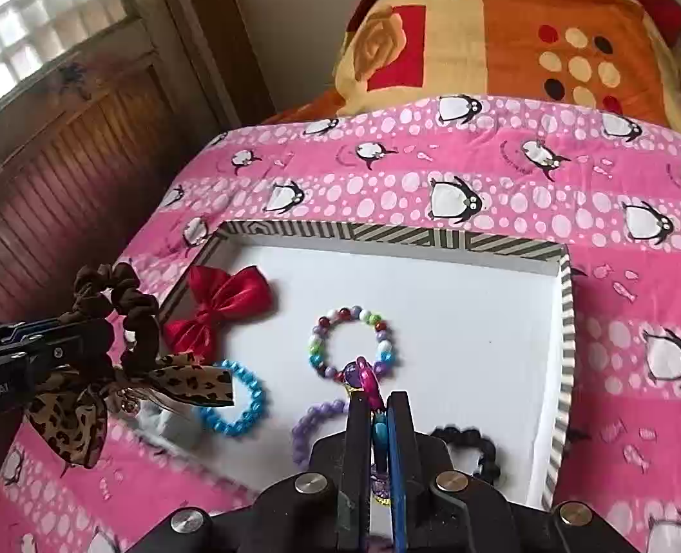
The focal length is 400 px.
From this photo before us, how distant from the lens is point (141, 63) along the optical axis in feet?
1.847

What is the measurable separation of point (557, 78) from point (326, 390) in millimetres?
449

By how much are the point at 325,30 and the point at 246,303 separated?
0.619 metres

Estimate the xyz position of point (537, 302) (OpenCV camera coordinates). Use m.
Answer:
(0.149, 0.019, 0.276)

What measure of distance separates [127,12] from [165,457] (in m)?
0.692

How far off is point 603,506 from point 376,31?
2.024ft

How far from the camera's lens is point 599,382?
8.73 inches

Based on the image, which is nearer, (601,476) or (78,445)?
(78,445)

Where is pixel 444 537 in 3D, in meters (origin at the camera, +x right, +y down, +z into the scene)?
(0.019, 0.049, 0.061)

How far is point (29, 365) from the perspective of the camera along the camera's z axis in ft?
0.411

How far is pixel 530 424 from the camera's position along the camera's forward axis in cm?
21.8

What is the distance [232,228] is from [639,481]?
0.413 meters

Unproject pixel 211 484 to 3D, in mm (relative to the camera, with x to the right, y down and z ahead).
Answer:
(-95, 146, 245)

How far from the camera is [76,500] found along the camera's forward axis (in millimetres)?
253

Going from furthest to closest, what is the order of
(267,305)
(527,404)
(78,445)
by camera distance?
(267,305) > (527,404) > (78,445)

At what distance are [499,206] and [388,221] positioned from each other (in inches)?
4.22

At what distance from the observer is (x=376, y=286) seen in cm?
32.8

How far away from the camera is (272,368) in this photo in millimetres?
299

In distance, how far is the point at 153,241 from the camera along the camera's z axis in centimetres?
45.7

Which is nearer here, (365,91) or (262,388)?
(262,388)

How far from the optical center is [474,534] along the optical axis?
0.057 m

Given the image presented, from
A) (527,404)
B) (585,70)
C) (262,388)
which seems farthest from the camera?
(585,70)

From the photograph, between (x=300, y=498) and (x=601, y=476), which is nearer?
(x=300, y=498)
